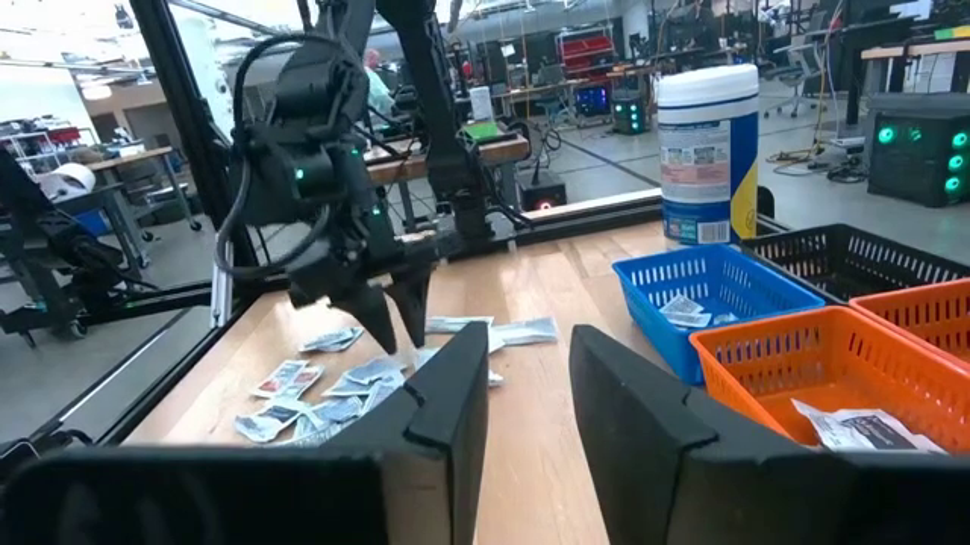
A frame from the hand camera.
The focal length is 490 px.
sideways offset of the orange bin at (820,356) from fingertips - 24cm right
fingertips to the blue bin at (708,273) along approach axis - 37cm
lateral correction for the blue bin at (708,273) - Right
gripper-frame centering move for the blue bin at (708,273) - 22cm right, 12cm down
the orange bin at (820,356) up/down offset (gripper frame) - 13cm down
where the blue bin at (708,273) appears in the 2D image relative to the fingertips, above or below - Above
